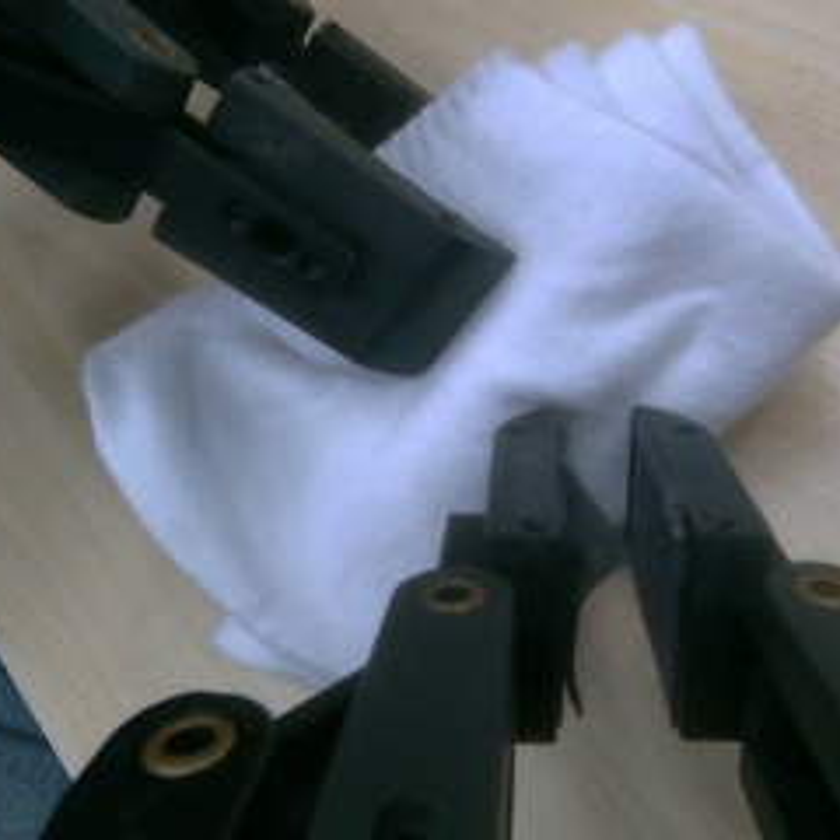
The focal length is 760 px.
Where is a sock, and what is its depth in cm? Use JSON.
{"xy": [624, 246], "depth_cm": 9.4}
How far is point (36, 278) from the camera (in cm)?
19.3
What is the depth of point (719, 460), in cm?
8.3
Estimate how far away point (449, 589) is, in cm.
6.7
